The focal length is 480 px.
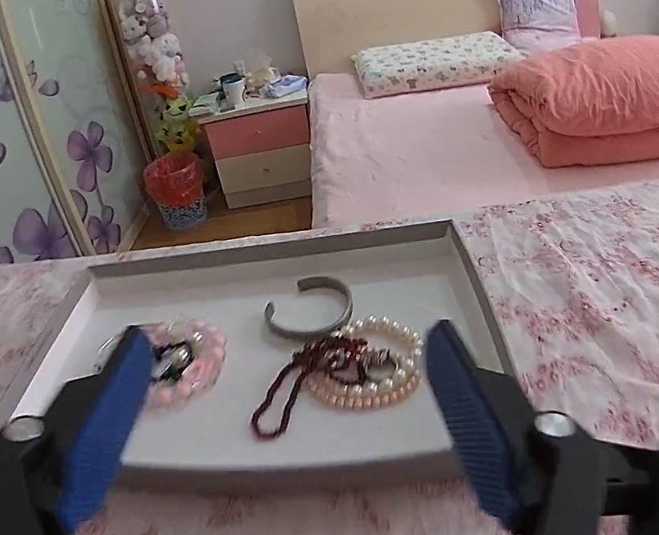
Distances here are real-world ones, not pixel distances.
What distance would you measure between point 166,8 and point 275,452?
87.72 inches

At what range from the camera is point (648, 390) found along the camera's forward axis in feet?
0.798

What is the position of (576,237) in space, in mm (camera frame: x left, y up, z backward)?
(-216, 20, -381)

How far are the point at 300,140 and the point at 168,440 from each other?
70.63 inches

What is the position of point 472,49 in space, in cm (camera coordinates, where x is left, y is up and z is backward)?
(-59.4, 85.4, -173.6)

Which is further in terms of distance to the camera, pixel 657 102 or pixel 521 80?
pixel 521 80

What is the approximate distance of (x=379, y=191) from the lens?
114.8cm

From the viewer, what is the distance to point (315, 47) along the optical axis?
1984 millimetres

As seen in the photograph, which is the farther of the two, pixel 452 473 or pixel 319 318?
pixel 319 318

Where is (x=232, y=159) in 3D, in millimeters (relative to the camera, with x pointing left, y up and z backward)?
(416, 460, -2003)

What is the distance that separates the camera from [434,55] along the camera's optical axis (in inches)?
68.42

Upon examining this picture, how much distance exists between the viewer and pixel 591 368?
0.888ft

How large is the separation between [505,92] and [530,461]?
5.081ft

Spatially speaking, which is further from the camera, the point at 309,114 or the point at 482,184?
the point at 309,114

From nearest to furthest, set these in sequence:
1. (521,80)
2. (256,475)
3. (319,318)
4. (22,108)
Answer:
(256,475)
(319,318)
(521,80)
(22,108)

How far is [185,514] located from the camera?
235mm

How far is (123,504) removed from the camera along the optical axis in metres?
0.240

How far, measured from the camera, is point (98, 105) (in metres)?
1.823

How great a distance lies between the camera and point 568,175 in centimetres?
106.1

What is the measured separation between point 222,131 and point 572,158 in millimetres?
1399

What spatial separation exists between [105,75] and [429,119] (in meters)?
1.455

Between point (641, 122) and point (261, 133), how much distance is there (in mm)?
1453

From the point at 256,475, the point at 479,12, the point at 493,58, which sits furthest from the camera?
the point at 479,12
